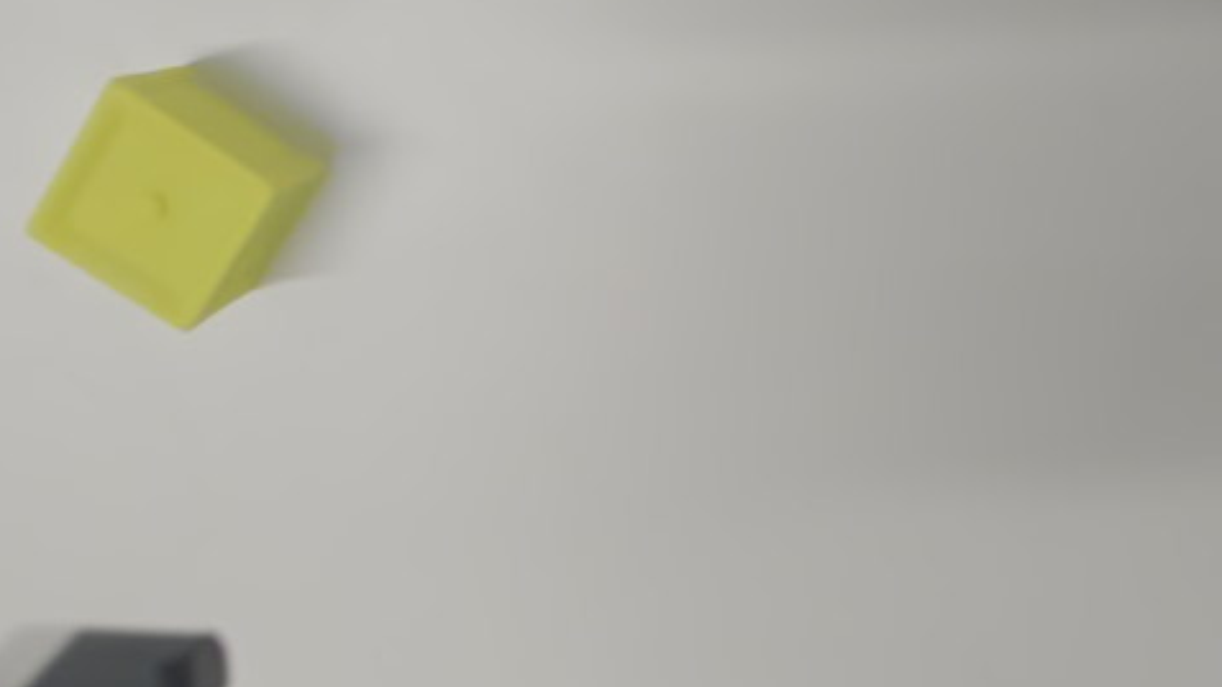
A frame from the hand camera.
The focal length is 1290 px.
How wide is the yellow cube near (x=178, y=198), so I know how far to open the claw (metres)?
0.073
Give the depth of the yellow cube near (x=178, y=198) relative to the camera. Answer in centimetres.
38.1
